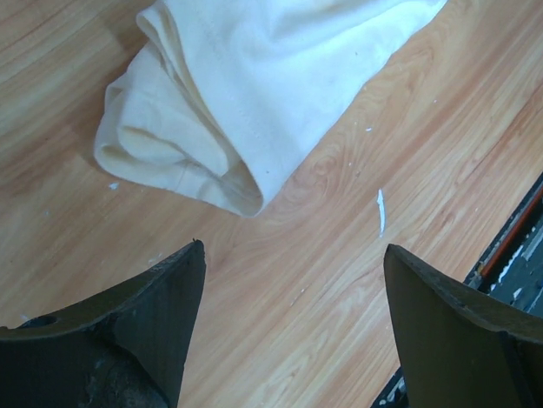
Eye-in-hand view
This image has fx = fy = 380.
### The spot at [78, 81] — depth?
A) 50.5 centimeters
B) 89.2 centimeters
C) 16.2 centimeters
D) 28.6 centimeters
C

### How far is the spot at [141, 264] located from the spot at [358, 171]?
A) 8.8 centimeters
B) 13.5 centimeters
B

### Checking: how far is the spot at [266, 60] from the spot at [78, 81]?
A) 12.7 centimeters
B) 5.1 centimeters
C) 3.2 centimeters
D) 8.0 centimeters
D

### For this image, is the spot at [155, 241] less than 10 centimeters away from the camera?
A) Yes
B) No
B

### From the camera's point of view, how much farther is the spot at [374, 275] than the spot at [141, 264]?
A) 6.8 centimeters
B) 3.6 centimeters
A

